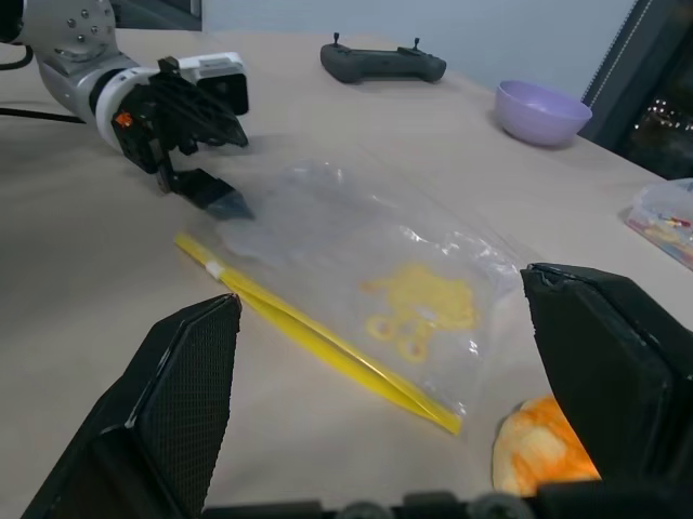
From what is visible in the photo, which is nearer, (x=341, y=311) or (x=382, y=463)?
(x=382, y=463)

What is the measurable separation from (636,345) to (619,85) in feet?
2.950

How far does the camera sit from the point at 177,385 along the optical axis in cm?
6.8

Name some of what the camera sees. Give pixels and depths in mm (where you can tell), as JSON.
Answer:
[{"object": "controller", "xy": [381, 61]}, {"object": "bowl", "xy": [541, 111], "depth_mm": 548}, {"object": "snack", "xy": [536, 460], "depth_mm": 216}, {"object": "bag", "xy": [368, 281], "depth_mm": 307}]

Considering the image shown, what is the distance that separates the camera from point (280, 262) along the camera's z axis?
0.304m

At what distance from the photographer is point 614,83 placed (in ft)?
2.503

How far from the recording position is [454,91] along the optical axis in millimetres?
699

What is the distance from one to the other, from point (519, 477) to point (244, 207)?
263mm

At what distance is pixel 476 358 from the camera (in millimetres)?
272

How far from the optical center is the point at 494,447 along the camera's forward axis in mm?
227

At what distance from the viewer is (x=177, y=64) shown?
318 millimetres

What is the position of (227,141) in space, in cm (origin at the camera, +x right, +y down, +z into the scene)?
(-7.8, -7.9, 27.9)

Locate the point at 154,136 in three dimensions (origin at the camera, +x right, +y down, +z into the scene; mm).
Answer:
(-137, -88, 299)

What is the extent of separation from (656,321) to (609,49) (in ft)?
2.938

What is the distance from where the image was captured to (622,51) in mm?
741

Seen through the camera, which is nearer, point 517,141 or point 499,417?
point 499,417

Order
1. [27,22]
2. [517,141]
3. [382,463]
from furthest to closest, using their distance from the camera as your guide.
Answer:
[517,141], [27,22], [382,463]

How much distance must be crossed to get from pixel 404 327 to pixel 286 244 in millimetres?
107
